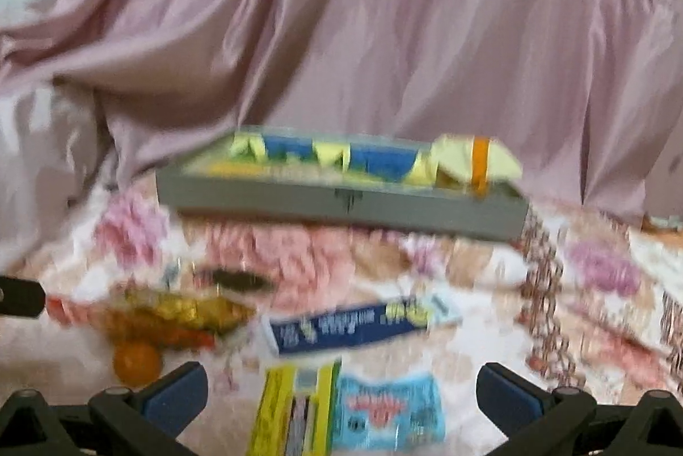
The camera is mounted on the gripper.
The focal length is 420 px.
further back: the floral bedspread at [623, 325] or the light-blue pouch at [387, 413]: floral bedspread
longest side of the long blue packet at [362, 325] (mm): 166
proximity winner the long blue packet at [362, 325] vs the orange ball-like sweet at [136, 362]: orange ball-like sweet
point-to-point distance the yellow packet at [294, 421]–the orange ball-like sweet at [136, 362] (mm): 124
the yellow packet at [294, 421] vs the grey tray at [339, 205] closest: yellow packet
